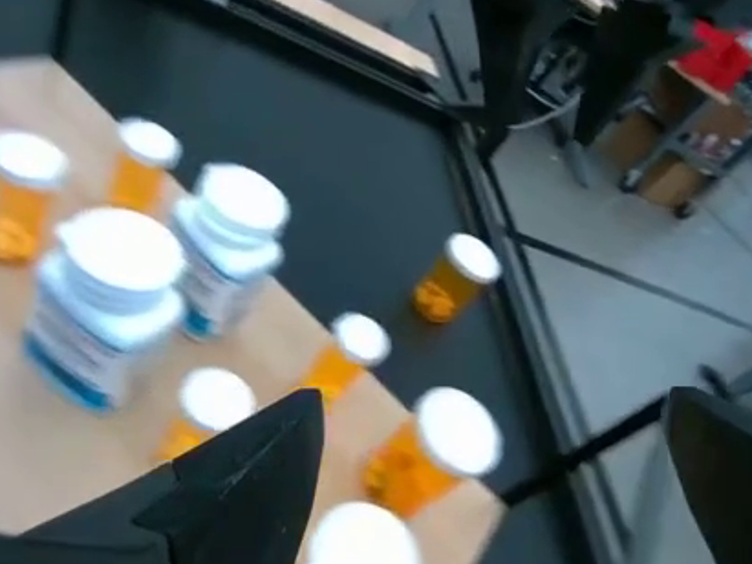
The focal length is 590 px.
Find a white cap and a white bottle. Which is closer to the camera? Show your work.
White cap: at (460, 436), depth ≈ 28.2 cm
White bottle: at (107, 314), depth ≈ 22.2 cm
Compare the depths: 22.2 < 28.2
Closer to the camera: white bottle
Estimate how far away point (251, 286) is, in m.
0.30
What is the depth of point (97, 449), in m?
0.25
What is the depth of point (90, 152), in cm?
34.6
